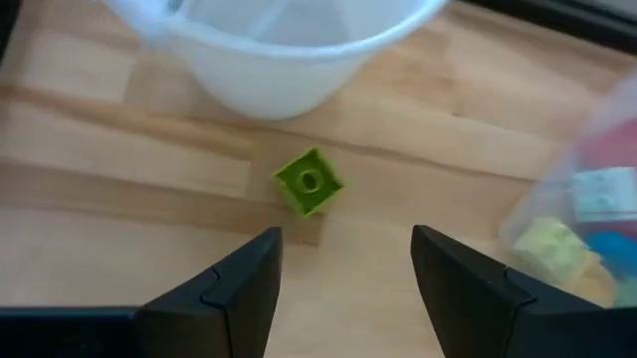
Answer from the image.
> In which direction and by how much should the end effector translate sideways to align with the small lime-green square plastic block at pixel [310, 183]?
Left: 1.7 cm
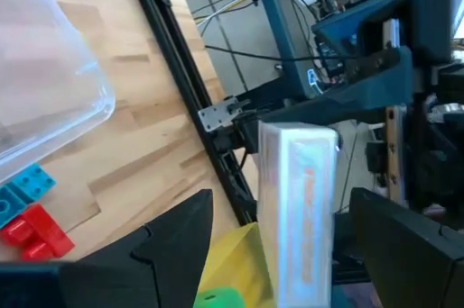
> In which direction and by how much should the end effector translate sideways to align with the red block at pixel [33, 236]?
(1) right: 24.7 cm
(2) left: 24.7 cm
2
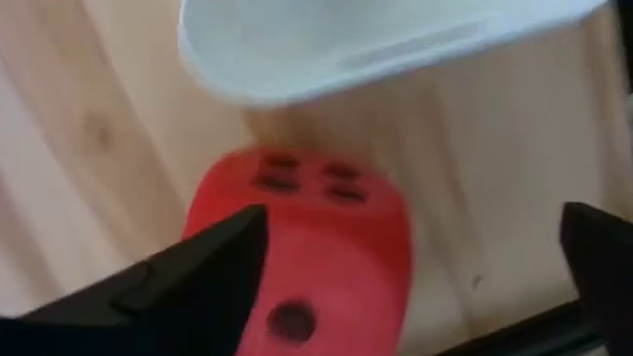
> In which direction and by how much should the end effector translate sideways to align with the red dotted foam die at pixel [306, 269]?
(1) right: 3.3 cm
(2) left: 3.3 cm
2
